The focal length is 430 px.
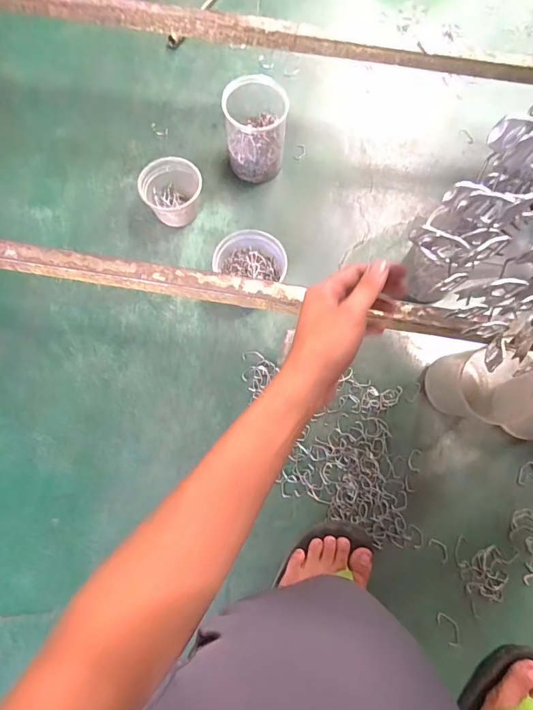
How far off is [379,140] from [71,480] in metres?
0.816

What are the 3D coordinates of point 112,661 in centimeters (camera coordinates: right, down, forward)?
(-9.6, 19.2, 27.0)

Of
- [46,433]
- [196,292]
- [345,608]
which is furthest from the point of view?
[46,433]

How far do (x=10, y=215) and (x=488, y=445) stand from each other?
35.29 inches

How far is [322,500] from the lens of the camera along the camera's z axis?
0.640 metres

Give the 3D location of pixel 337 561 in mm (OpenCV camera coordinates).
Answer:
(95, 279, 582)

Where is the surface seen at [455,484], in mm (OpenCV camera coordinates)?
(288, 198, 657)

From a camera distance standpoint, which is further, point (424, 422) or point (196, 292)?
point (424, 422)

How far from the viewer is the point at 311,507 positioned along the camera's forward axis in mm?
636

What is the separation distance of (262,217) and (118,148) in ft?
1.020

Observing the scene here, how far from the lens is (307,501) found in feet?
2.095

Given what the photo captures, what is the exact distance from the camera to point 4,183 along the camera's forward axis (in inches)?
31.35

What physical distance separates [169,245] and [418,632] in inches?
27.98

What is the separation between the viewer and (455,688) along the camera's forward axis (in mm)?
563

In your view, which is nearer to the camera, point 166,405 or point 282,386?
point 282,386

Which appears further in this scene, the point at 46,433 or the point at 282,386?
the point at 46,433

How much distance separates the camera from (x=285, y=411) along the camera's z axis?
0.343 meters

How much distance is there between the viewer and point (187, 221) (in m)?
0.767

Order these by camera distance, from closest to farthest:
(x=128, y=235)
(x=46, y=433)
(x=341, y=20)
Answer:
(x=46, y=433), (x=128, y=235), (x=341, y=20)

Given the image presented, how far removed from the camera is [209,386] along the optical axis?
0.689m

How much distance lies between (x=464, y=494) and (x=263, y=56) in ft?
2.983

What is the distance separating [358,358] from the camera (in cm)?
70.2

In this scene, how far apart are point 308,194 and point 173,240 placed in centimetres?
26.2
